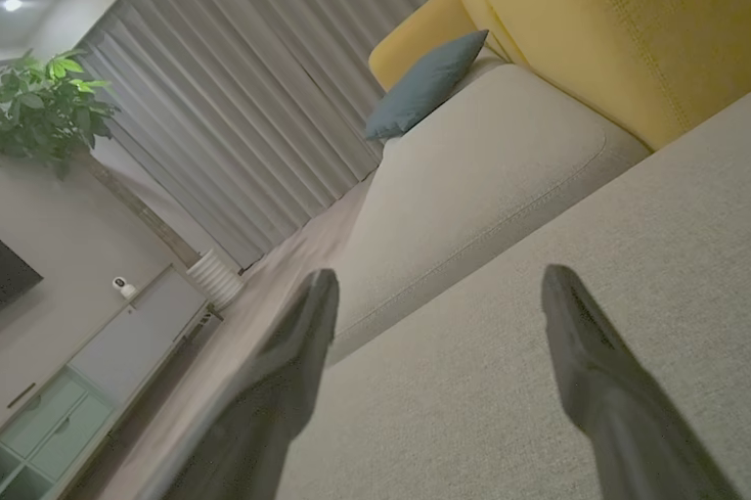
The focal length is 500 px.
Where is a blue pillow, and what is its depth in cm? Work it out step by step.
Location: (438, 71)
Endpoints: (372, 139), (481, 30)
Apparent size = √((481 - 372)² + (139 - 30)²) = 154 px
Real size ≈ 53.8 cm
Depth = focal length · real size / apparent size = 500 · 53.8 / 154 = 174.7 cm
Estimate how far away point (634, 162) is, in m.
0.64
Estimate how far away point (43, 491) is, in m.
1.95
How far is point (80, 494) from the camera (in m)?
2.26
